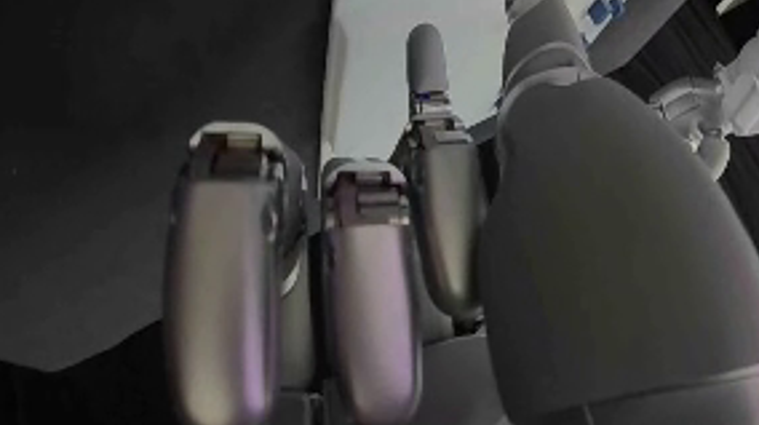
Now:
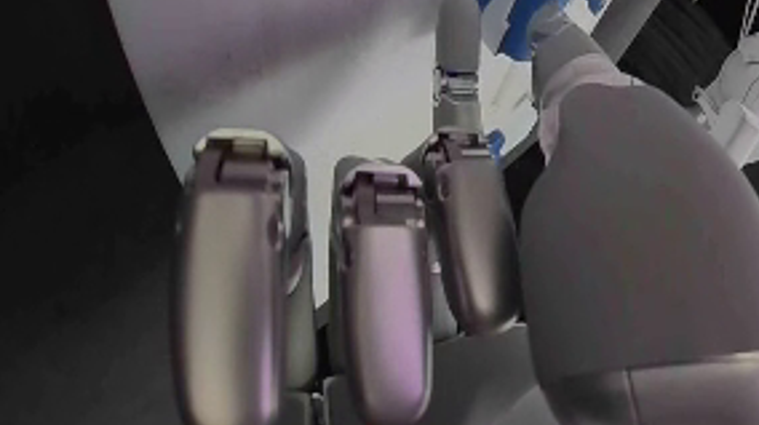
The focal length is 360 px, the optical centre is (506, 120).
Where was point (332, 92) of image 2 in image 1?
out of view
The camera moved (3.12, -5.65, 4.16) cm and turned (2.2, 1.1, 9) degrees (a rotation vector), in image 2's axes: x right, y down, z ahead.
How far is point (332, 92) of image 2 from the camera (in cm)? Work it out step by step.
Match in image 1: out of view, so can't triangulate
Depth by eye ≈ 13.8 cm
